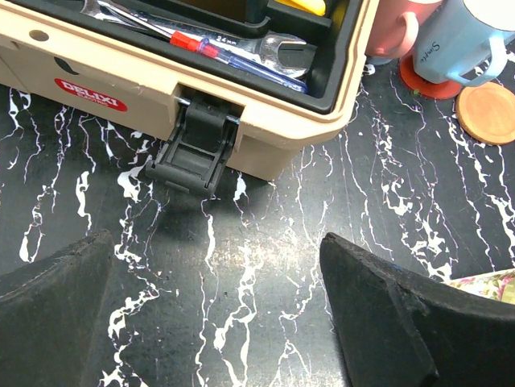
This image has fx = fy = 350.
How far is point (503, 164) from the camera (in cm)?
43.2
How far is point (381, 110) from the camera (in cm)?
44.4
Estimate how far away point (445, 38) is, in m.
0.39
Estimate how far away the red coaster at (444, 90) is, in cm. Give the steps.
Real size ≈ 7.8 cm
Opposite edges: (399, 65), (451, 97)
Size in pixels = sqrt((451 - 399)^2 + (97 - 65)^2) = 61 px
Distance = focal length * real size / size in pixels = 350 * 7.8 / 61 = 44.8 cm
